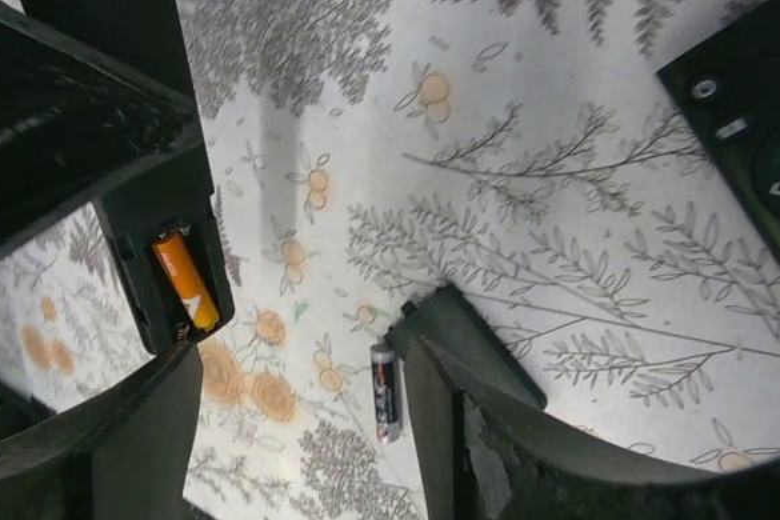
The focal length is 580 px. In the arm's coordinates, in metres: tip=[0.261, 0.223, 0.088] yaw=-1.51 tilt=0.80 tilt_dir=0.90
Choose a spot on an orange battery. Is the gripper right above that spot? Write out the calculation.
Orange battery: at (172, 252)
Spot straight below the gripper: (446, 264)
Offset right in the image: about -0.061 m
Offset up in the image: about 0.013 m
Image right, in the arm's axes = (cos(yaw), sin(yaw)) = (cos(-1.51), sin(-1.51)) = (0.061, -0.998)
Image up, in the arm's axes = (-sin(yaw), cos(yaw)) = (0.998, 0.061)
Move = offset right * image right + offset up * image up = -0.061 * (0.061, -0.998) + 0.013 * (0.998, 0.061) = (0.009, 0.062) m
Goal = tip + move = (0.261, 0.223) + (0.009, 0.062) = (0.270, 0.285) m
Length of the move = sqrt(0.009^2 + 0.062^2) = 0.063 m
Lined up (within 0.02 m)? 0.063 >= 0.02, so no
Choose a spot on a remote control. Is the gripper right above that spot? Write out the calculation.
Remote control: at (764, 86)
Spot straight below the gripper: (446, 264)
Offset right in the image: about 0.080 m
Offset up in the image: about 0.064 m
Image right, in the arm's axes = (cos(yaw), sin(yaw)) = (cos(-1.51), sin(-1.51)) = (0.061, -0.998)
Image up, in the arm's axes = (-sin(yaw), cos(yaw)) = (0.998, 0.061)
Move = offset right * image right + offset up * image up = 0.080 * (0.061, -0.998) + 0.064 * (0.998, 0.061) = (0.069, -0.076) m
Goal = tip + move = (0.261, 0.223) + (0.069, -0.076) = (0.330, 0.147) m
Length of the move = sqrt(0.069^2 + (-0.076)^2) = 0.103 m
Lined up (within 0.02 m)? 0.103 >= 0.02, so no
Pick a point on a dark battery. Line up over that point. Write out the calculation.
Dark battery: at (388, 419)
Spot straight below the gripper: (446, 264)
Offset right in the image: about -0.016 m
Offset up in the image: about -0.070 m
Image right, in the arm's axes = (cos(yaw), sin(yaw)) = (cos(-1.51), sin(-1.51)) = (0.061, -0.998)
Image up, in the arm's axes = (-sin(yaw), cos(yaw)) = (0.998, 0.061)
Move = offset right * image right + offset up * image up = -0.016 * (0.061, -0.998) + (-0.070) * (0.998, 0.061) = (-0.071, 0.012) m
Goal = tip + move = (0.261, 0.223) + (-0.071, 0.012) = (0.190, 0.235) m
Length of the move = sqrt((-0.071)^2 + 0.012^2) = 0.072 m
Lined up before moving (within 0.02 m)? 0.072 >= 0.02, so no
